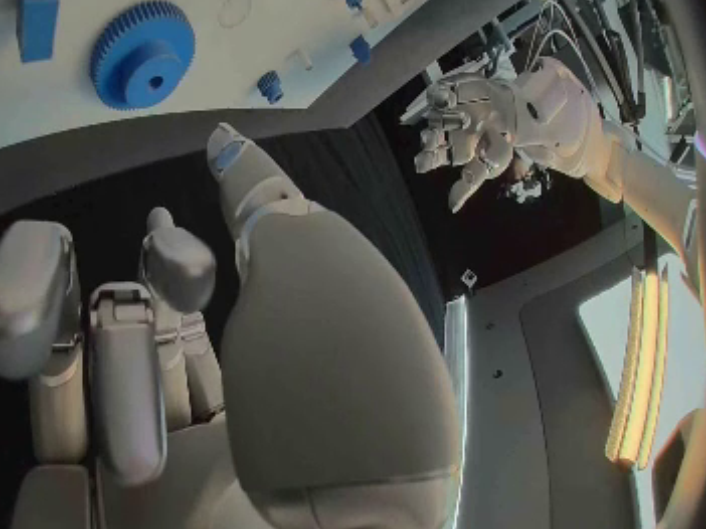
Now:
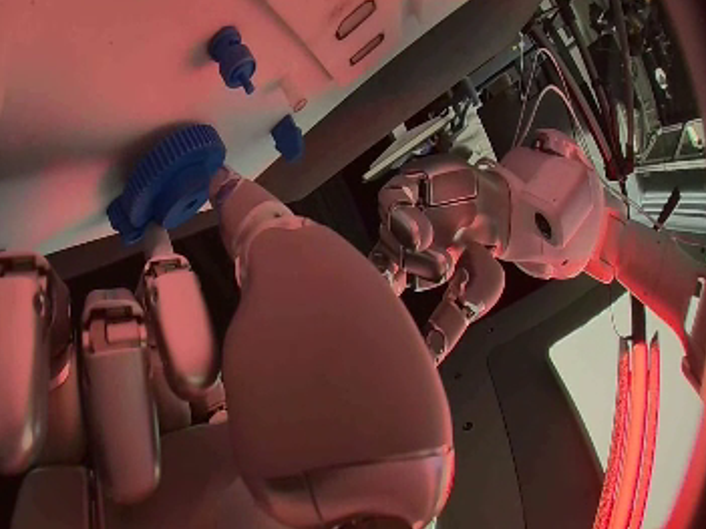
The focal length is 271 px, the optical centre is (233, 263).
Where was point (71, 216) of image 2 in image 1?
[242, 77]
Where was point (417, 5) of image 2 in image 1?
out of view
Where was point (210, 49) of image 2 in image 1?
out of view
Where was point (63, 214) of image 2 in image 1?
[241, 73]
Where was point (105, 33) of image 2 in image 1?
out of view
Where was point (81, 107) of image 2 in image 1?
[288, 4]
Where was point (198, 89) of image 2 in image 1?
[329, 8]
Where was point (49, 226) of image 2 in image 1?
[230, 80]
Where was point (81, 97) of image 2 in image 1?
out of view
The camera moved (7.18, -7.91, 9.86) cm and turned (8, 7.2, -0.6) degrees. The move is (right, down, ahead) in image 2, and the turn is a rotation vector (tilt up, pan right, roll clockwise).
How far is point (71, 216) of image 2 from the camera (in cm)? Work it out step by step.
Same point in image 1: (242, 77)
Lens distortion: too large to triangulate
Estimated depth ≈ 13.4 cm
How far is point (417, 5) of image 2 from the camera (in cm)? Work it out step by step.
Same point in image 1: out of view, so can't triangulate
Estimated depth ≈ 10.6 cm
